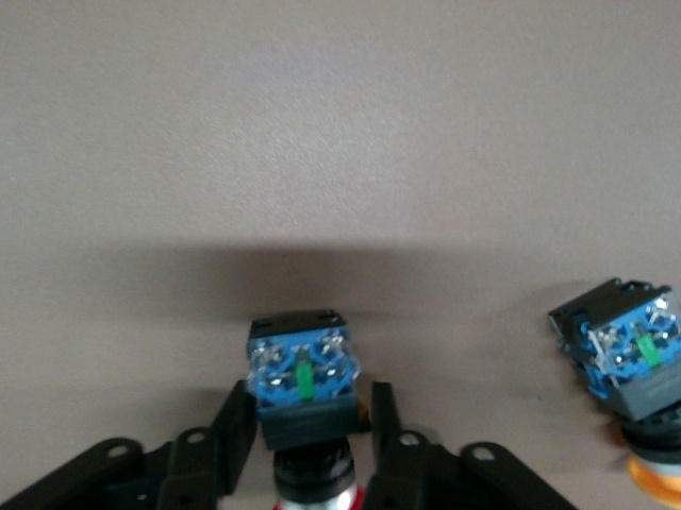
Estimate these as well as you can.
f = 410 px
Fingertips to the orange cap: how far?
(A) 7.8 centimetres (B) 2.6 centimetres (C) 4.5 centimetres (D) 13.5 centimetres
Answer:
D
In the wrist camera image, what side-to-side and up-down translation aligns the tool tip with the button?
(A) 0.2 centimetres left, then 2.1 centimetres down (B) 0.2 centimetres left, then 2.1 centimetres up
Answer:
B
